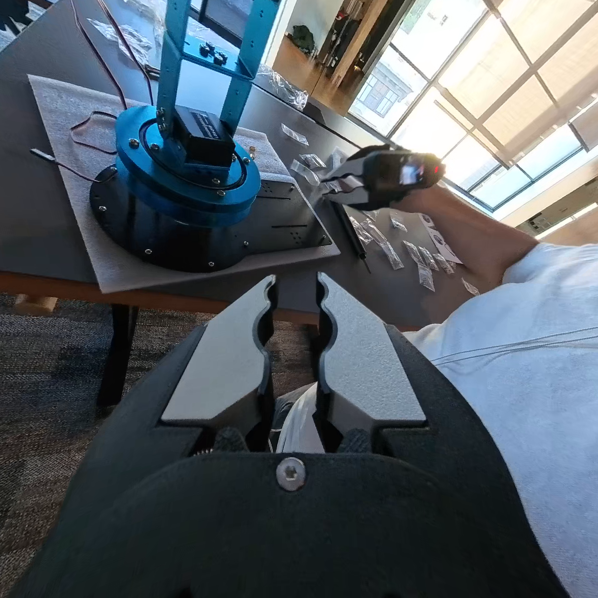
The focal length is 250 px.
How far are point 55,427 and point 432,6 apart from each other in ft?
15.519

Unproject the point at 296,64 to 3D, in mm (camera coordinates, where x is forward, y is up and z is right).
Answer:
(2594, 2423, -21)

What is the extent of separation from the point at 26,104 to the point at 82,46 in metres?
0.172

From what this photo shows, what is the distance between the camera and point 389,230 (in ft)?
1.818

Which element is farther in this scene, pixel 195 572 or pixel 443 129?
pixel 443 129

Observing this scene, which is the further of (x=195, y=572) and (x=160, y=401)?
(x=160, y=401)

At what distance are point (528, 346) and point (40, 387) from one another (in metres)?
1.353

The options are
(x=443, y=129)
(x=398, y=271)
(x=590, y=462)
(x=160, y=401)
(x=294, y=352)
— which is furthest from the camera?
(x=443, y=129)

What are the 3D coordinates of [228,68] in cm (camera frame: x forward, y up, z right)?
(18.0, 16.5, -5.0)

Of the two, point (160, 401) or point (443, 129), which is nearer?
point (160, 401)

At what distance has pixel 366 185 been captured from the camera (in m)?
0.318

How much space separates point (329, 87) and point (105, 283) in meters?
3.475

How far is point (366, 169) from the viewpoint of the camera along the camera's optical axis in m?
0.310

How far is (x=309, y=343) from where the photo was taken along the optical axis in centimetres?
162.1

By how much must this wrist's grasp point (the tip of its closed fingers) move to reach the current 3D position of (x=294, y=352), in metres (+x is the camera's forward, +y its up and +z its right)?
(1.369, -0.340, -0.027)

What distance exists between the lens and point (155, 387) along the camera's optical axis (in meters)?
0.072

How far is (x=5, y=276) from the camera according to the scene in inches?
7.18

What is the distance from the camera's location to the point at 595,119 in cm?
400.2

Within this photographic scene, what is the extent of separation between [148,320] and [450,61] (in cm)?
458.4

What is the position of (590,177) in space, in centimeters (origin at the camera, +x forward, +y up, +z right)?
(454.0, 220.6, 526.6)

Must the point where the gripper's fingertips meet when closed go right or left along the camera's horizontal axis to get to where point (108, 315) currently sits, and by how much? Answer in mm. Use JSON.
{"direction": "left", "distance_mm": 857}

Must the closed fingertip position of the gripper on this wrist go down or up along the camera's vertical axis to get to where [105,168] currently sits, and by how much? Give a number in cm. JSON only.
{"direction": "up", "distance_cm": 12.1}

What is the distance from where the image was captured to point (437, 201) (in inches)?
17.48

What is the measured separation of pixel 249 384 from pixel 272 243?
0.268 metres

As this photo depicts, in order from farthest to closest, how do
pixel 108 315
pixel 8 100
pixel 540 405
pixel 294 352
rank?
pixel 294 352 > pixel 108 315 > pixel 8 100 > pixel 540 405

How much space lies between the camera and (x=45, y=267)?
7.57 inches

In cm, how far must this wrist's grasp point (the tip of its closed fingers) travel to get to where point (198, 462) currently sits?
11.3
